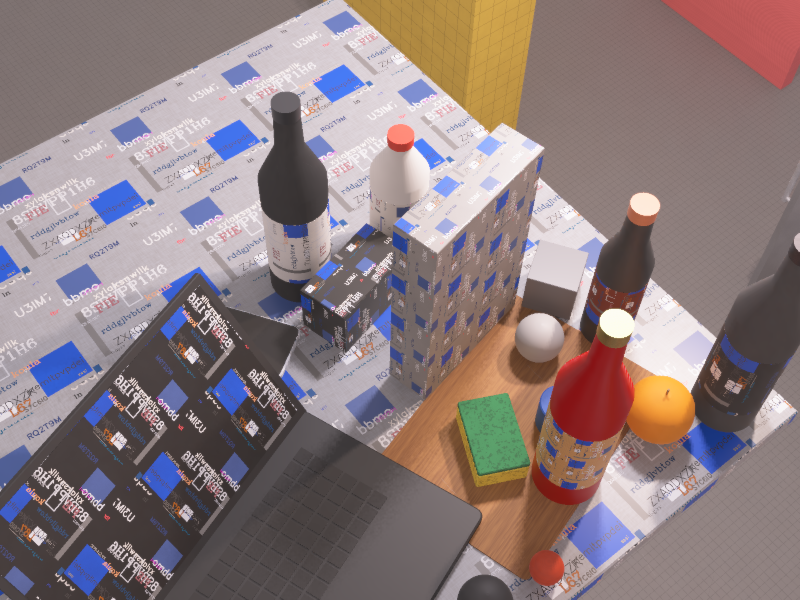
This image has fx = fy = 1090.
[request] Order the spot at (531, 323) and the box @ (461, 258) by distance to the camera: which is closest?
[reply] box @ (461, 258)
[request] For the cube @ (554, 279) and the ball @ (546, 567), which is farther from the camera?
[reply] cube
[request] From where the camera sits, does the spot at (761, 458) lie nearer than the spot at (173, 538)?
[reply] nope
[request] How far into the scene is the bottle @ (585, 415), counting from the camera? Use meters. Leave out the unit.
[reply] 1.016
